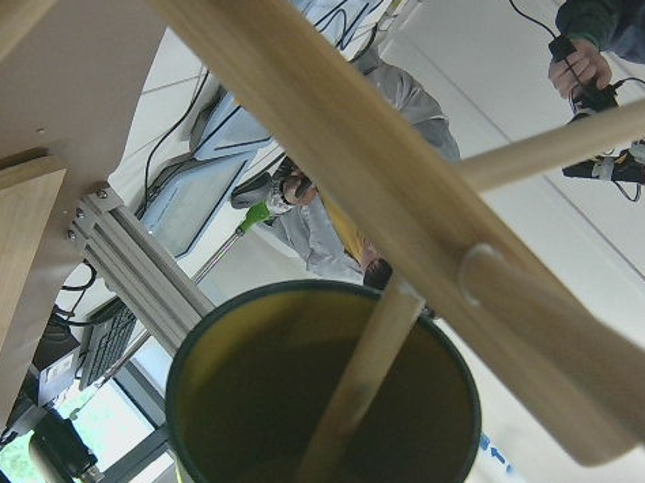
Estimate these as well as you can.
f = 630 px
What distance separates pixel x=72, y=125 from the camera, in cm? 45.0
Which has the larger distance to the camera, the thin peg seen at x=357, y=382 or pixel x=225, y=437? pixel x=225, y=437
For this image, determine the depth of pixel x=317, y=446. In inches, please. 6.8
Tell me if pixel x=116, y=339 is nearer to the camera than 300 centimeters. yes
